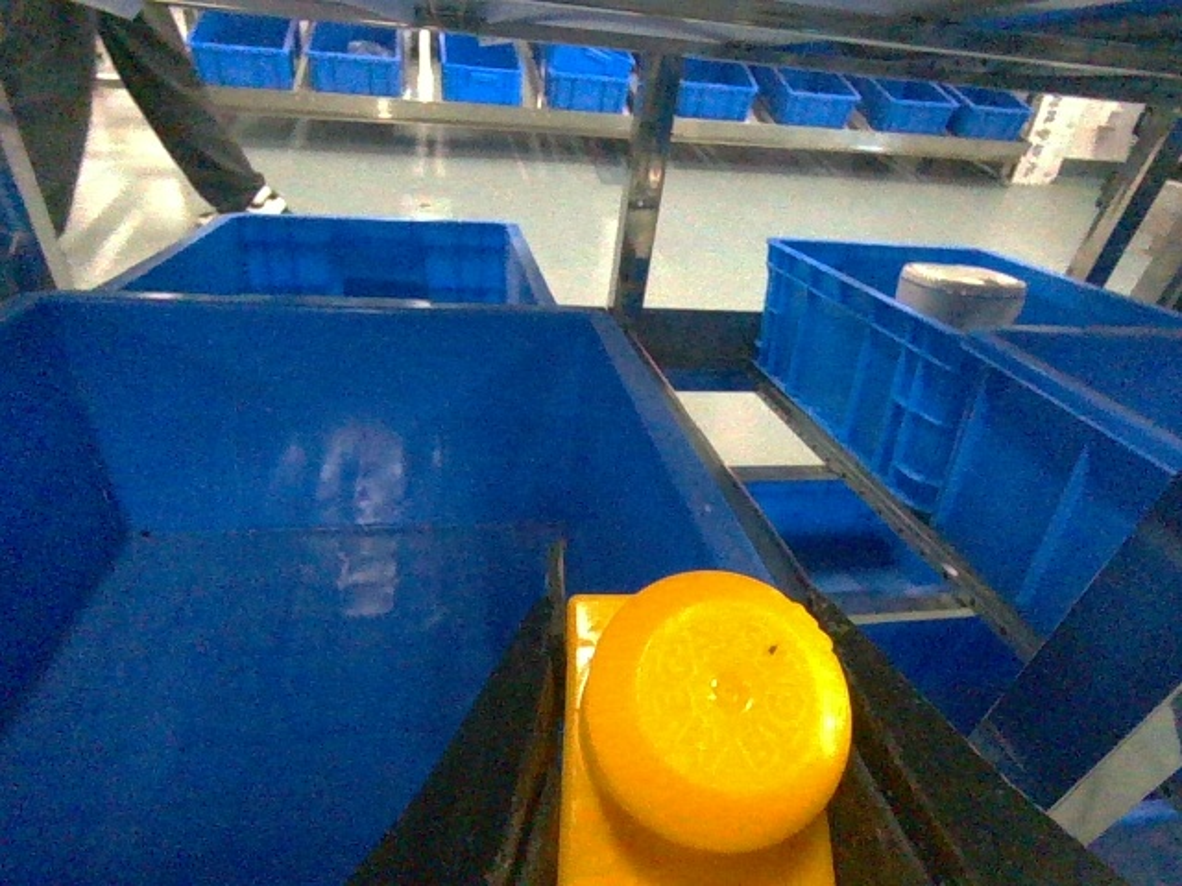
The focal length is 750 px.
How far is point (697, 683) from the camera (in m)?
0.070
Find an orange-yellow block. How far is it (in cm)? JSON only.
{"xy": [708, 739], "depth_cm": 6.7}
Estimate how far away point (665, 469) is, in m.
0.330
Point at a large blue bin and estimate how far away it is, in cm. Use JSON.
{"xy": [446, 263], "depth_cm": 88.4}
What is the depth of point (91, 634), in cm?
43.3
